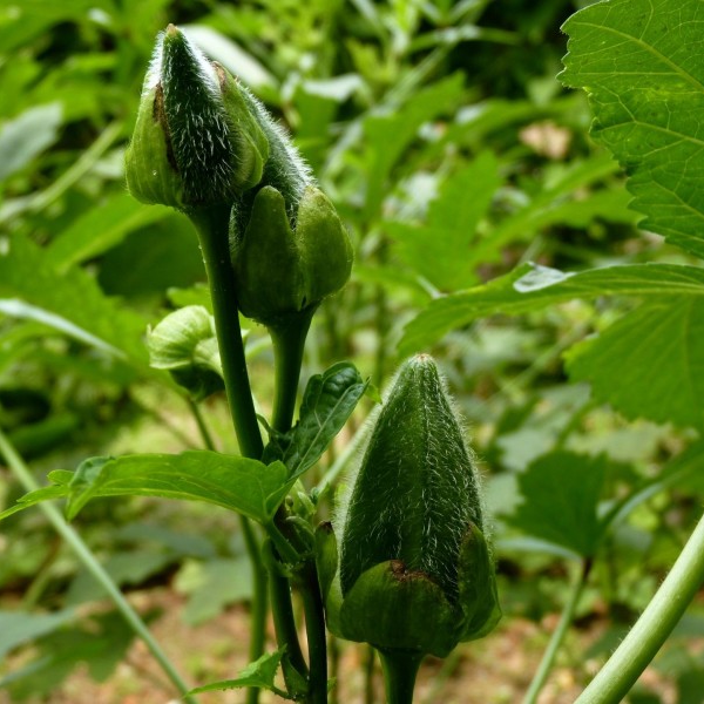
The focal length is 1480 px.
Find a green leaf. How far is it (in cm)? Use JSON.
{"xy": [564, 289], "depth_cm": 31.5}
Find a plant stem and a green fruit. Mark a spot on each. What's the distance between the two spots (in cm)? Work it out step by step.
Plant stem: at (228, 324), depth ≈ 25.2 cm
Green fruit: at (412, 529), depth ≈ 26.2 cm
Gap across the image ≈ 4.8 cm
Depth gap = 26.2 − 25.2 = 1.0 cm
Distance = √(gap across the image² + depth gap²) = √(4.8² + 1.0²) = 4.9 cm
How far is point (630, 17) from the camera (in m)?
0.27
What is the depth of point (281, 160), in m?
0.26
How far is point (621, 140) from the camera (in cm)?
28.5
